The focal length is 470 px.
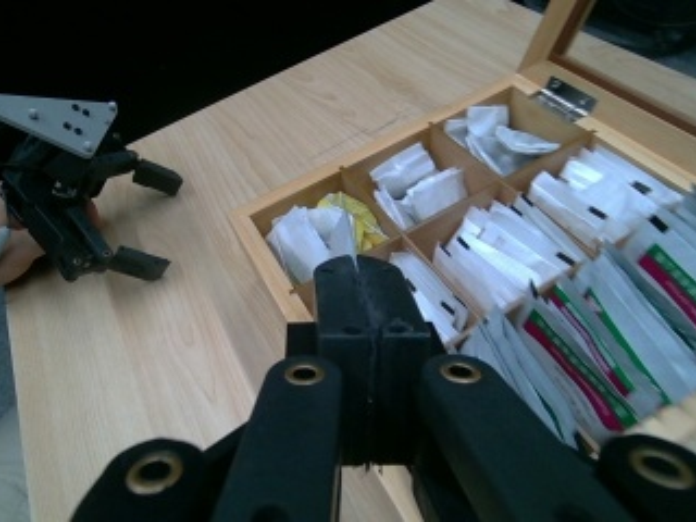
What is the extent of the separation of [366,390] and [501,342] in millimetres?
144

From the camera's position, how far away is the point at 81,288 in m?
0.375

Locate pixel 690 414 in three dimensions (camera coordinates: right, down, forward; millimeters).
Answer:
(135, 61, 195)

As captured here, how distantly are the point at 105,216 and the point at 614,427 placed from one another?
0.418 m

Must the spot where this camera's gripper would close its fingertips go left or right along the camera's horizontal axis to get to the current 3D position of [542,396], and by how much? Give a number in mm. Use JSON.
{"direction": "right", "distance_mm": 76}

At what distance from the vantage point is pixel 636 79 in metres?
0.451

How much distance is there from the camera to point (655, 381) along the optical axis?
0.196m

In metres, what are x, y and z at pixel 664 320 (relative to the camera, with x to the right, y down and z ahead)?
(0.134, 0.025, 0.210)

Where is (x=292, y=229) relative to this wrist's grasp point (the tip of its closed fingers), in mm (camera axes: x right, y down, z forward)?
(-35, -26, 173)

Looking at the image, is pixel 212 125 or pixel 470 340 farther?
pixel 212 125

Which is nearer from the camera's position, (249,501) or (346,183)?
(249,501)

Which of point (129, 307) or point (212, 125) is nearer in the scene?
point (129, 307)

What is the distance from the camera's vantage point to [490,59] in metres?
0.494

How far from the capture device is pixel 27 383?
325 millimetres

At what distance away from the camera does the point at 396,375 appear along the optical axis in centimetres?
7.8

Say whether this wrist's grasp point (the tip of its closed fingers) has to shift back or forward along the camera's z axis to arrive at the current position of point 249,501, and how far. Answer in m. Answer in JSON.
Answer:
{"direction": "back", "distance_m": 0.066}

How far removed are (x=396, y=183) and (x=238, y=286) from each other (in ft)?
0.462

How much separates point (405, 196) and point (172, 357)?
0.196 meters

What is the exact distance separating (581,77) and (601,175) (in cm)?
7.3

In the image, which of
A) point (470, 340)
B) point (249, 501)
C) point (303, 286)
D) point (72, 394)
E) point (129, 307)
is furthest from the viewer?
point (129, 307)

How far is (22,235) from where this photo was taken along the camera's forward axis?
352mm

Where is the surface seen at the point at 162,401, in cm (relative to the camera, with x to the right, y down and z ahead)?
(-12.3, 9.3, 30.5)

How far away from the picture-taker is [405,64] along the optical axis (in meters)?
0.511

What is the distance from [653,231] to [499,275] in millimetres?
73

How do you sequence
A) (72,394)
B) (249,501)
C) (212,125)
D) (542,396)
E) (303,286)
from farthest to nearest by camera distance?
1. (212,125)
2. (72,394)
3. (303,286)
4. (542,396)
5. (249,501)

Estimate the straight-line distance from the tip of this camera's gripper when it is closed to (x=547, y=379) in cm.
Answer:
12.0

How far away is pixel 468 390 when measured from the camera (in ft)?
0.221
